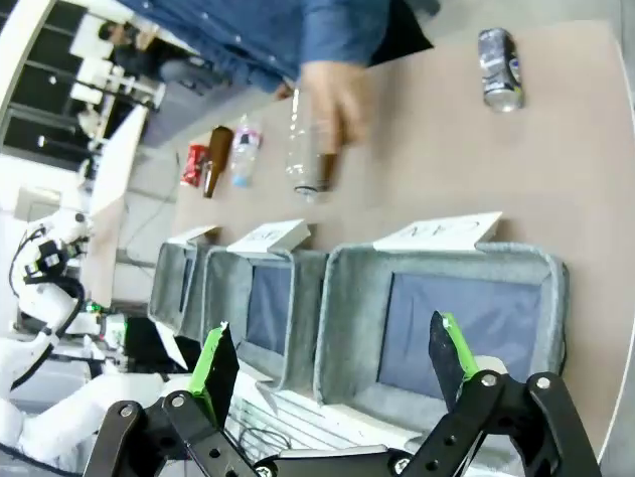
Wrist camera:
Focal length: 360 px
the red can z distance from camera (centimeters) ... 102.9
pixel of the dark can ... (497,67)
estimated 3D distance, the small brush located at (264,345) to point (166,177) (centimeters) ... not visible
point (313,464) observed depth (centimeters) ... 7.7
